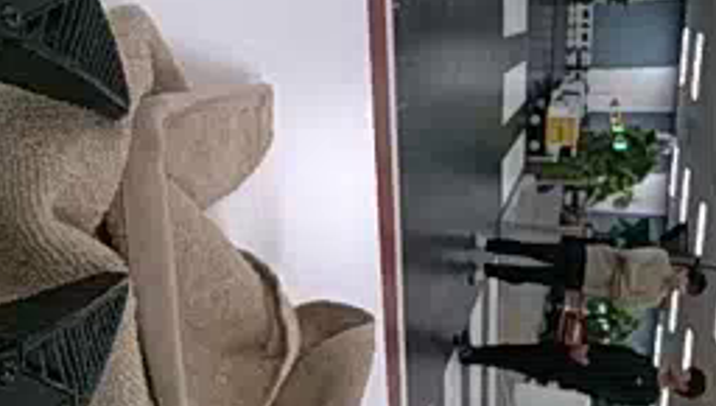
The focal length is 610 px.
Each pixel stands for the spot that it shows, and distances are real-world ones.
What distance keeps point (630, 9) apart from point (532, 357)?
11692mm

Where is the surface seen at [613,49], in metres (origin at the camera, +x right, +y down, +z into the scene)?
(5.967, -3.601, 14.205)

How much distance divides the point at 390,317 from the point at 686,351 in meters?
8.836

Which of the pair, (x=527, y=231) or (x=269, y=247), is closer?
(x=269, y=247)

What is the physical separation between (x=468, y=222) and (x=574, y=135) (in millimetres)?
3919

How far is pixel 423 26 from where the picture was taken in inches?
142.19

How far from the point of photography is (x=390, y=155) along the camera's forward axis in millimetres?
3145

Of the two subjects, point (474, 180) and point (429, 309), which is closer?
point (429, 309)

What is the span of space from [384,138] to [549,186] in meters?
6.606

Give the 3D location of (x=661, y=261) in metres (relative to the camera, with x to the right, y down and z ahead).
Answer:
(2.323, 0.449, 4.696)

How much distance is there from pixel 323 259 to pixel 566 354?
4.653 meters

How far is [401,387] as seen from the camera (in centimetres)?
359.8

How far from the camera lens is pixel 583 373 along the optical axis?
15.098 ft

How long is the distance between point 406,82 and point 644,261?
8.529 ft

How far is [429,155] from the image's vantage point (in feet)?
12.865

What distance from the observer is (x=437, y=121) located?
13.210 feet

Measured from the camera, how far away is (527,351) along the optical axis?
4.840 m

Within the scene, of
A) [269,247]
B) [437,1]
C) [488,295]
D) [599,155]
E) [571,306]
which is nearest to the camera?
[269,247]

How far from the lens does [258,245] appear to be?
39.5 centimetres

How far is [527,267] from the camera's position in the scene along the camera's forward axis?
199.76 inches

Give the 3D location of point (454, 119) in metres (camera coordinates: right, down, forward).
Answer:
(0.708, -0.621, 4.491)

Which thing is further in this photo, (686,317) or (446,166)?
(686,317)

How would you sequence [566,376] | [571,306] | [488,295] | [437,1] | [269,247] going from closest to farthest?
[269,247], [437,1], [566,376], [488,295], [571,306]
